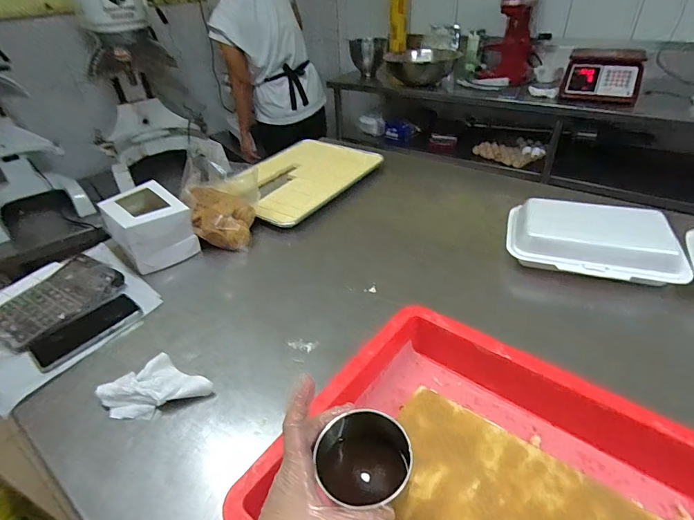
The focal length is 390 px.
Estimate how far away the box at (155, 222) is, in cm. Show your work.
Endpoints: (134, 187), (169, 267)
Physical size ≈ 19.4 cm
Size in pixels = sqrt((169 - 134)^2 + (267 - 187)^2) = 87 px
Depth = focal length * physical size / size in pixels = 390 * 19.4 / 87 = 87.0 cm
